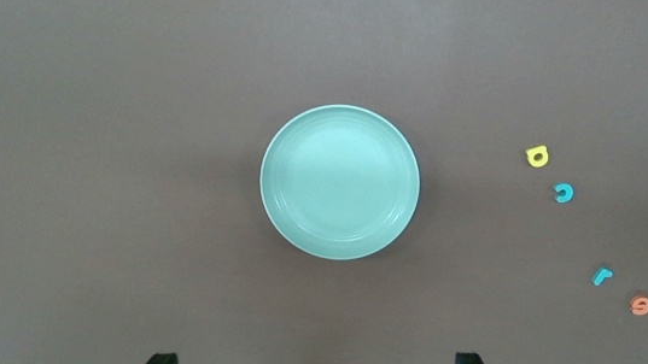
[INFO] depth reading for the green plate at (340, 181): 60.2 cm
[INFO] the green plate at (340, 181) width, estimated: 20.0 cm
